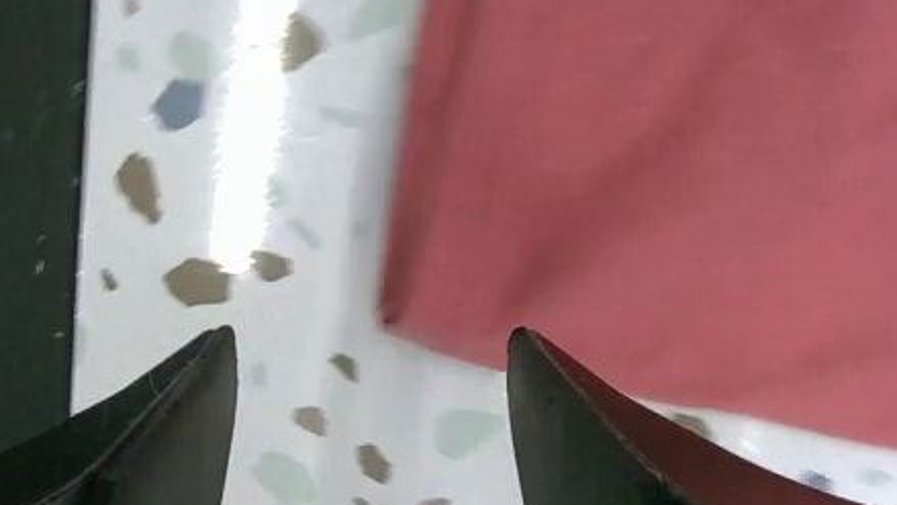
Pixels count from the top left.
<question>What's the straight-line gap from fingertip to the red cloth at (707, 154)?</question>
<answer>approx 4.4 in</answer>
